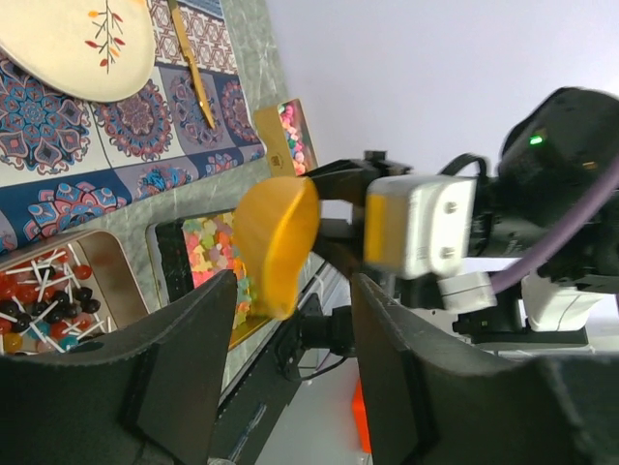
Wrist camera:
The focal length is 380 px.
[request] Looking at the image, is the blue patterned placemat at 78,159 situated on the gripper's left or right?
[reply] left
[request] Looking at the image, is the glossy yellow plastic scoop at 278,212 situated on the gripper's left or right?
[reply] left
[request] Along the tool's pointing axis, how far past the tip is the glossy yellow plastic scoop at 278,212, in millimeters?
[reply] approx. 52 mm
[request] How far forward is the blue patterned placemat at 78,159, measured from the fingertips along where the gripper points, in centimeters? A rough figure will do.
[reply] approx. 21 cm
